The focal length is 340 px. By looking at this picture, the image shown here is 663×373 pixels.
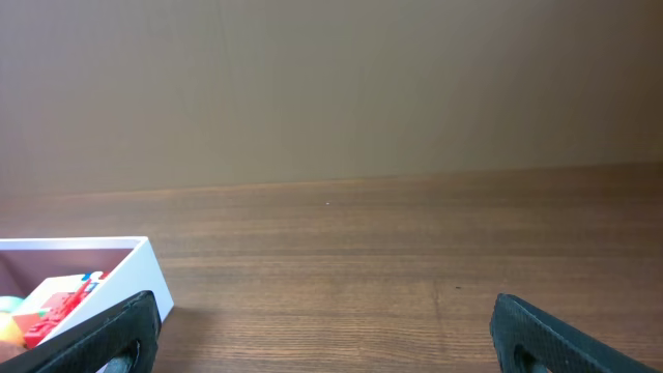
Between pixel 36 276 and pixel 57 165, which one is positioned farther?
pixel 57 165

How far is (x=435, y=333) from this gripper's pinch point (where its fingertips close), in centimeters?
25.5

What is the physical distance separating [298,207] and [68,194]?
0.514 m

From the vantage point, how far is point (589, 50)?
514mm

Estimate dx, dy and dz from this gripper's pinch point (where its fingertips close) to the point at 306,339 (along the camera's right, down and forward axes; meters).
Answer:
(-0.021, 0.109, 0.219)

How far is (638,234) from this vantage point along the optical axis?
0.408 metres

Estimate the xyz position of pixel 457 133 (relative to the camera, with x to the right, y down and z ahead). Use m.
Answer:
(0.226, -0.091, 0.587)

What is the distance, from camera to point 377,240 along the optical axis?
446 mm

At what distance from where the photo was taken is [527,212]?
1.552 ft

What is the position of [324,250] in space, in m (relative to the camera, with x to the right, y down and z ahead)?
(-0.005, 0.085, 0.439)

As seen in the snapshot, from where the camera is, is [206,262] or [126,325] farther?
[206,262]

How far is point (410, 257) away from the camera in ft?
1.345

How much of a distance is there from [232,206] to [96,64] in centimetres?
34.2

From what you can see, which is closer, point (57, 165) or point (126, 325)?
point (126, 325)

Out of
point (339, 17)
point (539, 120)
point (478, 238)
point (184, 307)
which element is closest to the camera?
point (184, 307)

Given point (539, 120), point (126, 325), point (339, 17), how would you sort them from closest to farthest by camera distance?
point (126, 325) → point (339, 17) → point (539, 120)

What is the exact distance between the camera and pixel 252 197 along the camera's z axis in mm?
603

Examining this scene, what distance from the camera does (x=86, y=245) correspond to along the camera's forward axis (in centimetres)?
34.4

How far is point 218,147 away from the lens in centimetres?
63.2

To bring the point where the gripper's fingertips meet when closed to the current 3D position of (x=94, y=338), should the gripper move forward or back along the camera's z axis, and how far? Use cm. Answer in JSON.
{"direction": "back", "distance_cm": 2.6}

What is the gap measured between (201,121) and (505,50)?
1.721ft

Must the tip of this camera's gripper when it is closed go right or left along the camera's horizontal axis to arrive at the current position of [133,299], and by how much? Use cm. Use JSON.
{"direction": "left", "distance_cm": 4.9}

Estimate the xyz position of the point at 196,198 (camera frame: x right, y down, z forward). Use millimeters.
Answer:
(-244, 24, 620)

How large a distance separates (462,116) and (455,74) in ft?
0.241

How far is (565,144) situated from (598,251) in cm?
26.4

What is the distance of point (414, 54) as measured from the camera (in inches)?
21.05

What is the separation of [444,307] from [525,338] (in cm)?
27.7
